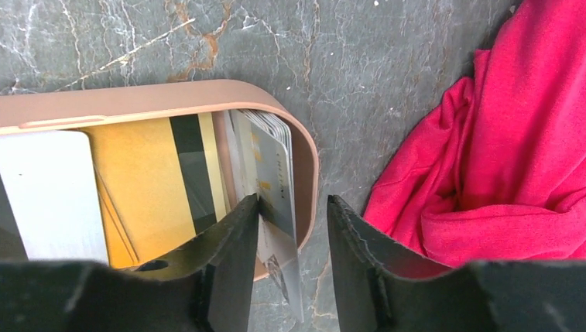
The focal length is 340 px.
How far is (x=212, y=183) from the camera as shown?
0.176 m

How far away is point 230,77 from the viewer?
16.7 centimetres

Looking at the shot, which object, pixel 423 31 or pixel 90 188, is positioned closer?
pixel 90 188

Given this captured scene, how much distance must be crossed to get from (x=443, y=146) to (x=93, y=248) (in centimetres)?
20.8

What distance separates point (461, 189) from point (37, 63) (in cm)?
23.8

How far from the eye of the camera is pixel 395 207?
229 mm

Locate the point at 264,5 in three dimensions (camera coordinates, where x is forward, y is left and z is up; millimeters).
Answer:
(155, 13, 75)

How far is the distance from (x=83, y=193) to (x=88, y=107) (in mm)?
47

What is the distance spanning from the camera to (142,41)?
0.480 ft

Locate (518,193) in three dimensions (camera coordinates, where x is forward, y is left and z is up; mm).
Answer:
(185, -127, -15)

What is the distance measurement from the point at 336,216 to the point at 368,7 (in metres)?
0.116

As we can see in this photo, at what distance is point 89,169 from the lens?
0.474 ft

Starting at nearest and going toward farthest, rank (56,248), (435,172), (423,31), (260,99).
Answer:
(260,99)
(56,248)
(423,31)
(435,172)

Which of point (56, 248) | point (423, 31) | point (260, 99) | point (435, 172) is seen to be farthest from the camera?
point (435, 172)

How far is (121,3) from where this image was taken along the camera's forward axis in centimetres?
13.7

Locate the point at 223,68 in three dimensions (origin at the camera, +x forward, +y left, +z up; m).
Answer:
(0.163, 0.034, 0.048)

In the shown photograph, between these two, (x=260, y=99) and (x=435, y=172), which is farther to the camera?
(x=435, y=172)

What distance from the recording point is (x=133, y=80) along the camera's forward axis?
0.153m

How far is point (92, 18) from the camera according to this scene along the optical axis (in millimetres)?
136

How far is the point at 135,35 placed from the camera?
144mm

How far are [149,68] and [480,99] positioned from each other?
7.04 inches

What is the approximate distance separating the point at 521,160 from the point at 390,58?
94 mm
